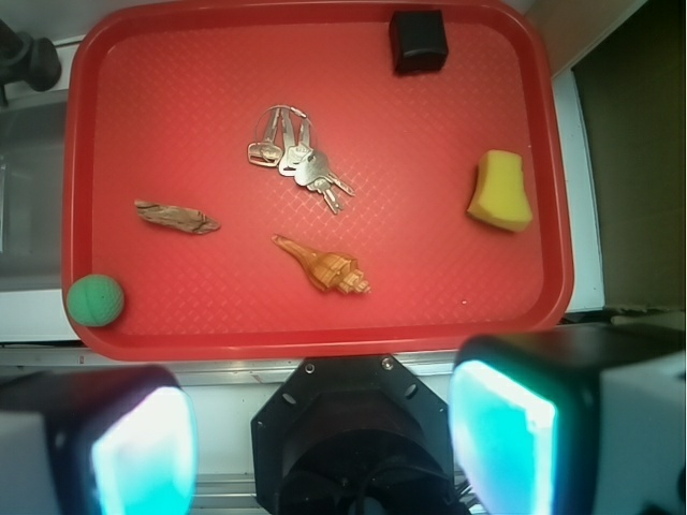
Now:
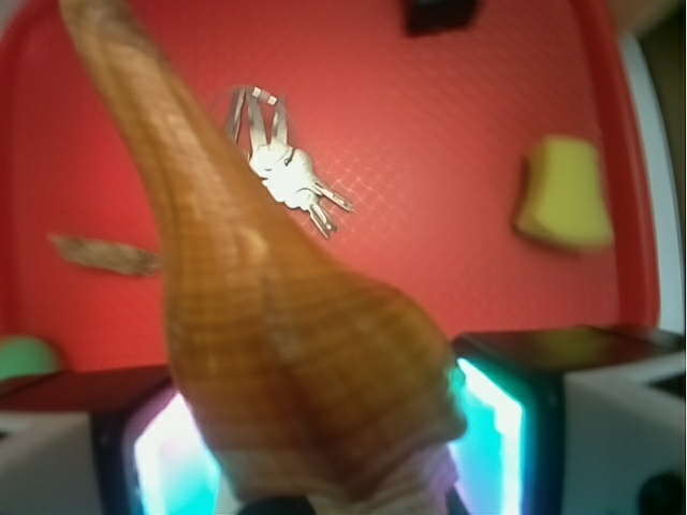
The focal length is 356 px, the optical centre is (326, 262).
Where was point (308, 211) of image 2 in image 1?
[323, 194]
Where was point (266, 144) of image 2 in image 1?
[295, 146]
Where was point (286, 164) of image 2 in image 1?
[308, 160]
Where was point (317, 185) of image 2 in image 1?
[330, 175]
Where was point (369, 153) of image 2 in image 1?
[366, 156]
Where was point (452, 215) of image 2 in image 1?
[423, 202]
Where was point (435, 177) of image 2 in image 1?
[412, 175]
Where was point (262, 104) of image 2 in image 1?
[292, 117]
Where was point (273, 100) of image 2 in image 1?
[301, 113]
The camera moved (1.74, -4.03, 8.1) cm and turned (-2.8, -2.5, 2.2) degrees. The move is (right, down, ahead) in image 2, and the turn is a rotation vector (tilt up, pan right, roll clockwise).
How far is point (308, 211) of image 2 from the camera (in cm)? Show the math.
In image 1: (323, 194)
Lens distortion: small
Without the rotation = (323, 194) rotated by (2.8, 2.5, -2.2) degrees = (336, 176)
Parallax in y = 176 - 211 = -35 px
Pixels from centre = 176 - 262 = -86 px
Depth = (focal length * move down - pixels from centre * move ahead) / parallax = (356 * (-4.03) - (-86) * 8.1) / (-35) = (-1434.68 - (-696.6)) / (-35) = -738.08 / (-35) = 21.1 cm
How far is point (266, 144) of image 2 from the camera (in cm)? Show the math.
In image 1: (295, 146)
Lens distortion: small
Without the rotation = (295, 146) rotated by (2.8, 2.5, -2.2) degrees = (305, 128)
Parallax in x = 305 - 266 = 39 px
Pixels from centre = 305 - 326 = -21 px
Depth = (focal length * move right - pixels from centre * move ahead) / parallax = (356 * 1.74 - (-21) * 8.1) / 39 = (619.44 - (-170.1)) / 39 = 789.54 / 39 = 20.2 cm
